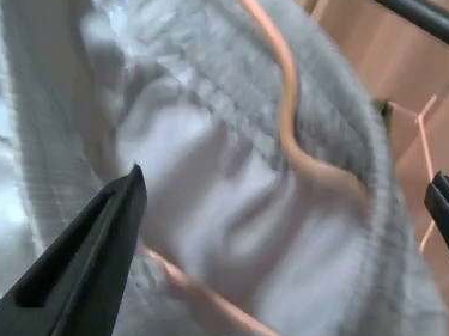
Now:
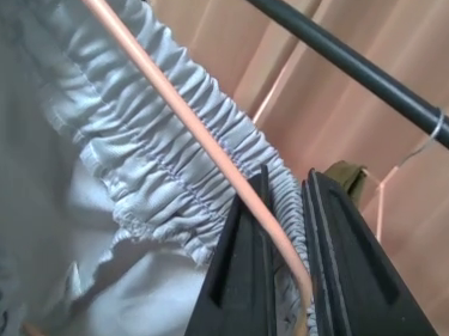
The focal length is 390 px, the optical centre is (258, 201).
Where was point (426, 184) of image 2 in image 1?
out of view
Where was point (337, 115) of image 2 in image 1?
[370, 55]
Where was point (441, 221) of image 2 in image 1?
out of view
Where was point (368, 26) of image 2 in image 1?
out of view
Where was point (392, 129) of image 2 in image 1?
[430, 64]
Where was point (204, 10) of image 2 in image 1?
out of view
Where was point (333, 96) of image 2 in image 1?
[366, 34]
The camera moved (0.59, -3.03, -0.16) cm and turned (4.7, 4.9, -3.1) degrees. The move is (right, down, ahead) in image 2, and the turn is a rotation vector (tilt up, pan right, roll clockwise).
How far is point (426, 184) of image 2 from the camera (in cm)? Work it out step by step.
Match in image 1: out of view, so can't triangulate
Depth by eye ≈ 64.1 cm
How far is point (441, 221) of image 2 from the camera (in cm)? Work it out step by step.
Match in image 1: out of view, so can't triangulate
Depth by eye ≈ 64.9 cm
